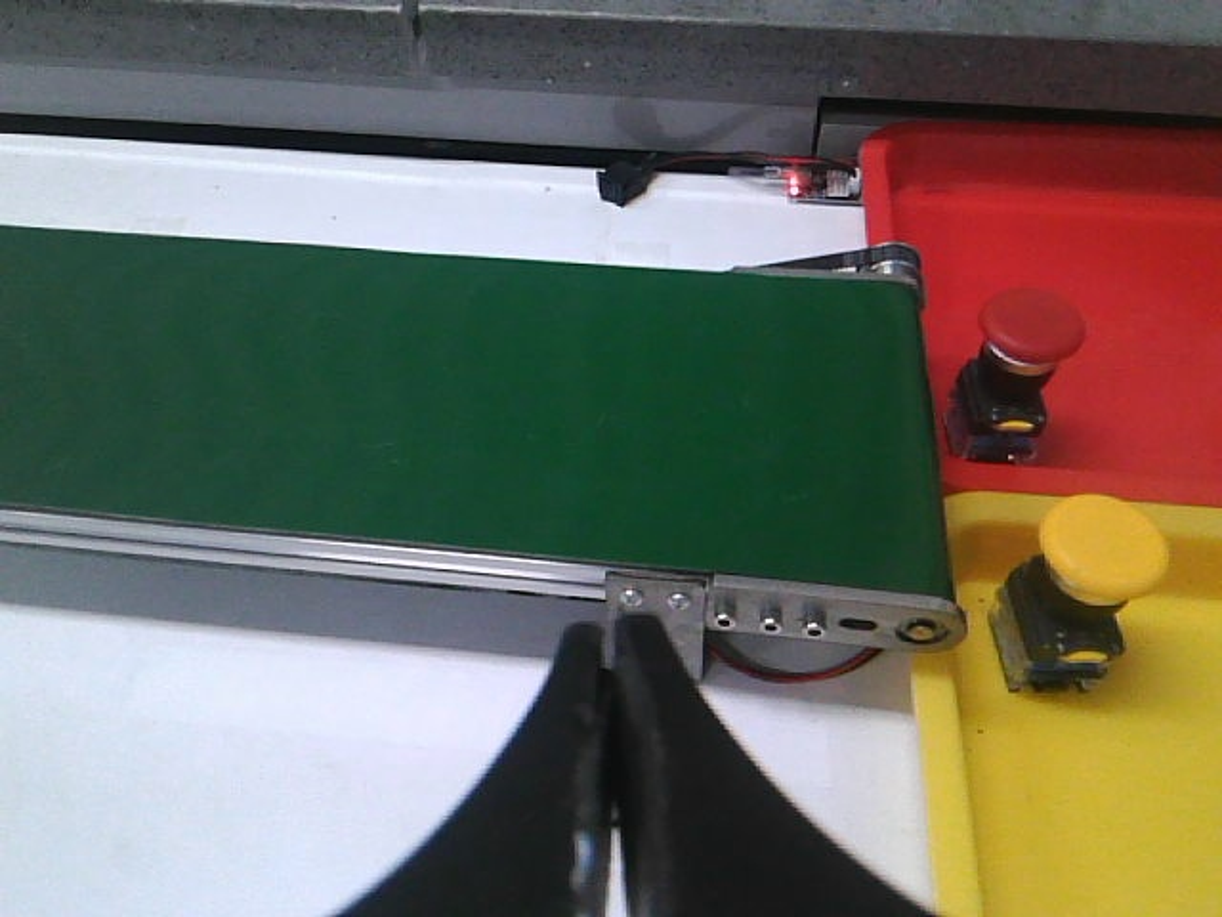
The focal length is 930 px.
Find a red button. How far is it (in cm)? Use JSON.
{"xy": [1022, 352], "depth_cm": 34.6}
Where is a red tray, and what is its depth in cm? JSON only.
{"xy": [1127, 213], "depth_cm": 50.4}
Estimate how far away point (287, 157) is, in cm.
56.5
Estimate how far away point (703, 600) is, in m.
0.298
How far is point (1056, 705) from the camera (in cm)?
33.2
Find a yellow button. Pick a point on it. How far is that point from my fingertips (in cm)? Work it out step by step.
Where the fingertips would meet: at (622, 692), depth ~ 11.7 cm
Yellow button: at (1089, 575), depth ~ 28.2 cm
Ahead = object depth - fingertip depth = 28.2 - 11.7 = 16.5 cm
Right of the fingertips ~ 14.0 cm
Down from the fingertips ~ 0.9 cm
Total distance = sqrt(ahead**2 + right**2 + down**2) = sqrt(16.5**2 + 14.0**2 + 0.9**2) = 21.7 cm
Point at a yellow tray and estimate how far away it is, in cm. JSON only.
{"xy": [1070, 805], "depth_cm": 31.0}
